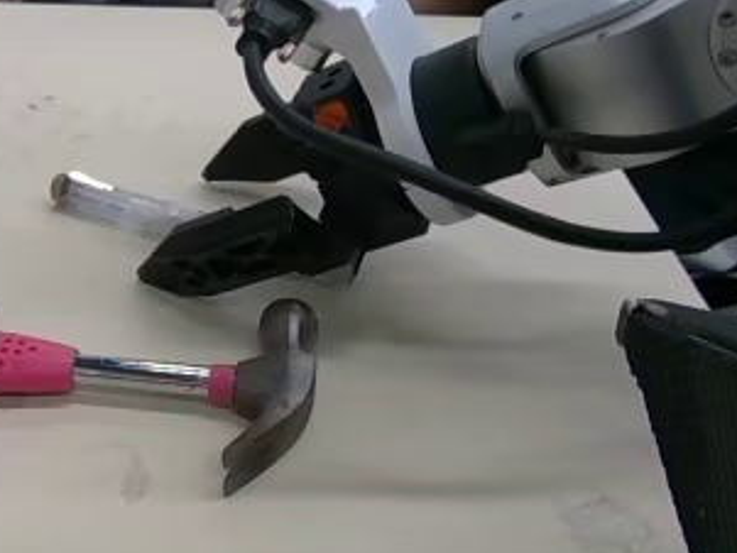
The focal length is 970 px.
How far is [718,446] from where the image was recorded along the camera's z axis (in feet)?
0.292

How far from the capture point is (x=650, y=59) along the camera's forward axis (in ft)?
0.920

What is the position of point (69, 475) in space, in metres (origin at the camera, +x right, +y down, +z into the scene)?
(-0.086, 0.057, 0.272)

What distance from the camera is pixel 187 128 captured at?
0.445 m

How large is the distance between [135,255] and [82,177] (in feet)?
0.157

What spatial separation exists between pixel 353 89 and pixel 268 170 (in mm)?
76

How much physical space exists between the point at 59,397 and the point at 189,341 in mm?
49

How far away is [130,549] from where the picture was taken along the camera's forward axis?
0.254 metres

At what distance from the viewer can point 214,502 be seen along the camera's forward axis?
0.885 ft

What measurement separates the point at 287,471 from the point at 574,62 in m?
0.145

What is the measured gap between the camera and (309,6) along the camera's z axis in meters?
0.297

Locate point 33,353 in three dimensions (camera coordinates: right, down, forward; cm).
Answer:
(-10.5, 2.4, 29.2)

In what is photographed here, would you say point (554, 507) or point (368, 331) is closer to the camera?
point (554, 507)

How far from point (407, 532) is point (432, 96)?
0.434ft

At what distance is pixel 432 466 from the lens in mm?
289

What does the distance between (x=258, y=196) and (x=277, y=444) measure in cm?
14.5

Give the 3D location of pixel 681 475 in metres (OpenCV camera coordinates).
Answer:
(0.029, 0.019, 0.096)

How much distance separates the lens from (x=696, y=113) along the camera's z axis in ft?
0.936

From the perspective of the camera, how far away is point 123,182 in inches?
15.86
